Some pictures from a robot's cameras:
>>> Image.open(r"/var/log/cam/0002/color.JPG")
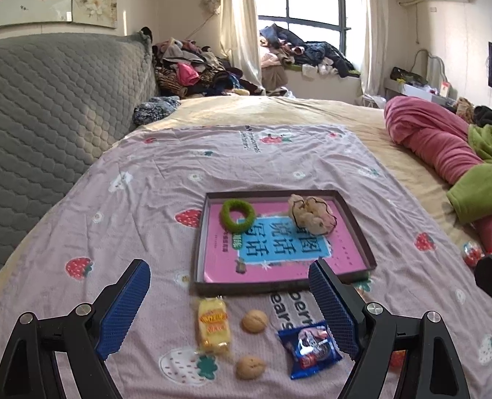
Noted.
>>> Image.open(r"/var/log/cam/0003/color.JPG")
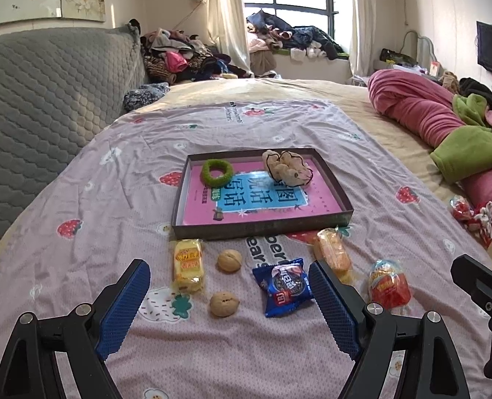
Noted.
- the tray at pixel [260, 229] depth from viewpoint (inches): 14.2
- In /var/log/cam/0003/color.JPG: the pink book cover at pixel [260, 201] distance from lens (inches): 16.8
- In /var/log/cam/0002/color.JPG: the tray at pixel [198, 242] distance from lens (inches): 15.4
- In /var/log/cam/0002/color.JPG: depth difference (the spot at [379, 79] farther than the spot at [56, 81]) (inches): 73.1
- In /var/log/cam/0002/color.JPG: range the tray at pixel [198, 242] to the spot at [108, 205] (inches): 11.0
